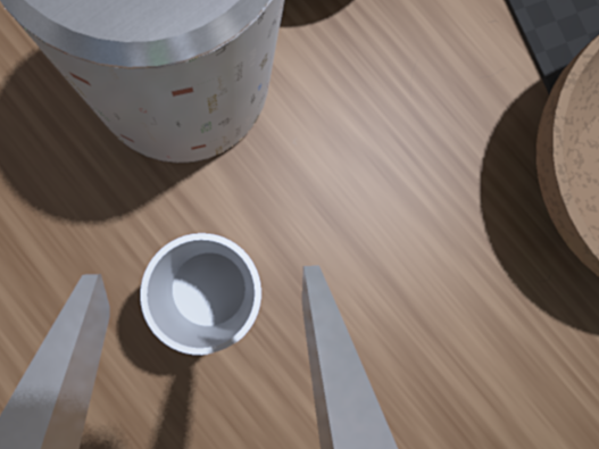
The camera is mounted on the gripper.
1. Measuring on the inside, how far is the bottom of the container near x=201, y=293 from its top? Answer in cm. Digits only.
4.9
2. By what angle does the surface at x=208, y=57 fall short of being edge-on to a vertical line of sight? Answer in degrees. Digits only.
1
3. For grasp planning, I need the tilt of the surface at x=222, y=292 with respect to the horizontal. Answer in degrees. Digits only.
0
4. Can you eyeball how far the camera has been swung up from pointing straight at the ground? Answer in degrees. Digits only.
9
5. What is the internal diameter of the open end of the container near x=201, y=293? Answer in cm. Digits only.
3.3
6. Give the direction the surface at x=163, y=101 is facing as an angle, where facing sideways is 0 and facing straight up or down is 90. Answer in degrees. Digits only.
0
